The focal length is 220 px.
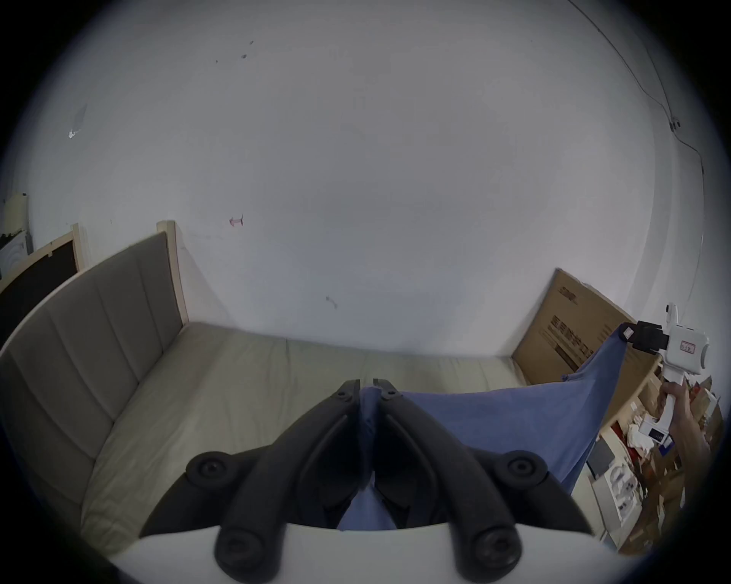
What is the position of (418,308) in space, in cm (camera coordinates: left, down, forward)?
(-18.3, 5.6, 73.9)

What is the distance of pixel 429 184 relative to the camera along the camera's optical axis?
555 mm

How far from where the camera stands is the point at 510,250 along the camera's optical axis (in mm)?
667

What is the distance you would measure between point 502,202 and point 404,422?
2.493 feet

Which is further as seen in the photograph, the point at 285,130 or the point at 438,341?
the point at 438,341

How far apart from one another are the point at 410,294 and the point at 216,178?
0.719 m

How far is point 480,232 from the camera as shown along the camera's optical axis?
629 millimetres

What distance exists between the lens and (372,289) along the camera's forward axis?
2.272 feet

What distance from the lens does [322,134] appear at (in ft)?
1.541

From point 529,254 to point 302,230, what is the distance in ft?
2.704

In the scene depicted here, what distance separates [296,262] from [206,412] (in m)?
0.502

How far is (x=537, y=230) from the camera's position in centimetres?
63.4

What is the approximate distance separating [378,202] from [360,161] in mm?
124

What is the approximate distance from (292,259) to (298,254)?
2.4 centimetres

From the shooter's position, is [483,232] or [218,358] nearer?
[218,358]

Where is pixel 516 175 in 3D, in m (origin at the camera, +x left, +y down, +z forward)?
(-0.503, -0.392, 0.540)

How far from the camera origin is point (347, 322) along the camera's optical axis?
74.0 cm

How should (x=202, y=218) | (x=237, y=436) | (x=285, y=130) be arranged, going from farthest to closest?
(x=202, y=218)
(x=285, y=130)
(x=237, y=436)

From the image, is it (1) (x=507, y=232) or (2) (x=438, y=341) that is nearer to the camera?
(1) (x=507, y=232)

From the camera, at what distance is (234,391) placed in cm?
49.0

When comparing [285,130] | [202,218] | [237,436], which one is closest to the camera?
[237,436]

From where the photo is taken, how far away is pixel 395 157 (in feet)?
1.687

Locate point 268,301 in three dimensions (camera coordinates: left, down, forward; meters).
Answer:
(0.325, 0.030, 0.683)
